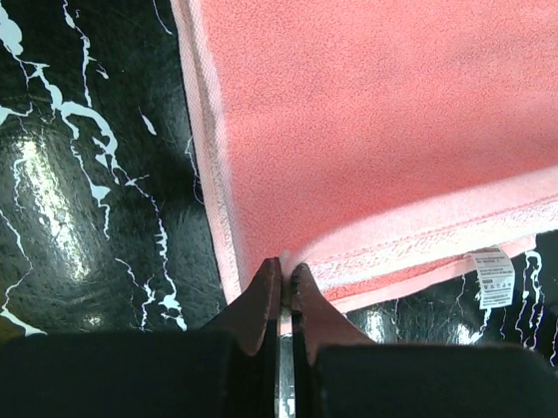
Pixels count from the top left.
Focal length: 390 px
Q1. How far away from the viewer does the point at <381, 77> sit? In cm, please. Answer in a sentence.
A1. The camera is separated from the point at <381, 77> by 20 cm.

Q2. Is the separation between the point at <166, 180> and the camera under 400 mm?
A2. Yes

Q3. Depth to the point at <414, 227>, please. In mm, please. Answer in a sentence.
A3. The point at <414, 227> appears at a camera distance of 157 mm.

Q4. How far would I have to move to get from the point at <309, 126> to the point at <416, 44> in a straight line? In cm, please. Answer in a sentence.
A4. The point at <309, 126> and the point at <416, 44> are 7 cm apart.

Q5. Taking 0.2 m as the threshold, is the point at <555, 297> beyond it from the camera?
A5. Yes

